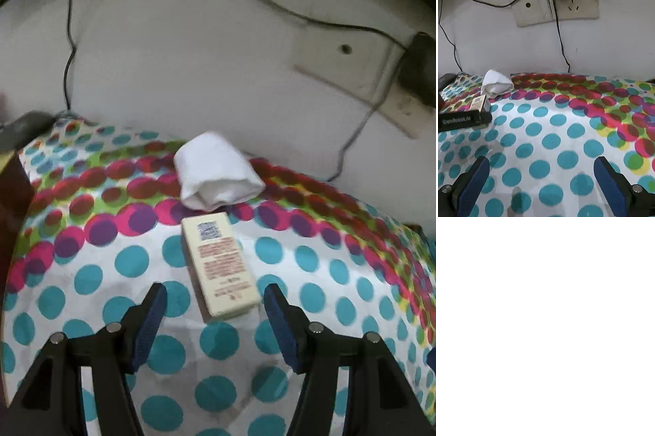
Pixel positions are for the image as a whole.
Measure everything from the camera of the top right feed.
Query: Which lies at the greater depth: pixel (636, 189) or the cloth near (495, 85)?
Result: the cloth near (495, 85)
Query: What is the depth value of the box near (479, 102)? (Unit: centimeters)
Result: 24.1 centimeters
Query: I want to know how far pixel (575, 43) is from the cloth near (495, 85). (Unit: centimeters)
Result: 17.8 centimeters
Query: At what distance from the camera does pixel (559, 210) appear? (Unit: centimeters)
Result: 11.5 centimeters
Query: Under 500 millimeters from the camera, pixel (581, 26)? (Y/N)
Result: Y
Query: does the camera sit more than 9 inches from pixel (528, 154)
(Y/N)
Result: N
